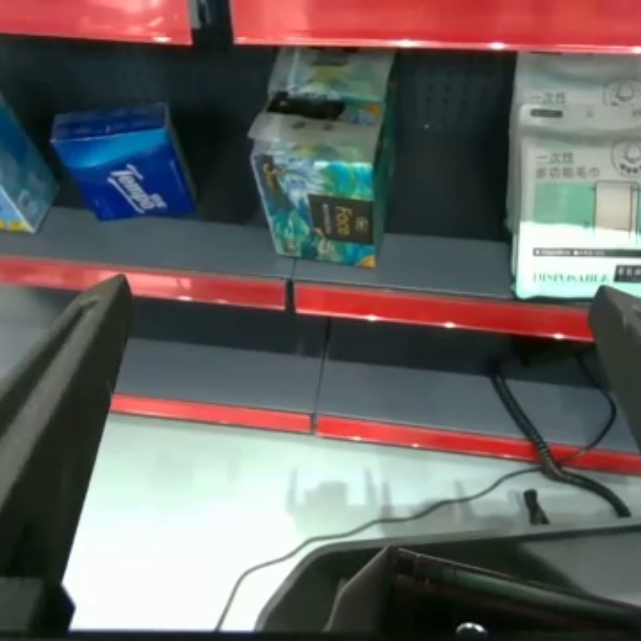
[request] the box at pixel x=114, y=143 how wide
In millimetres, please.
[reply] 146 mm or so.
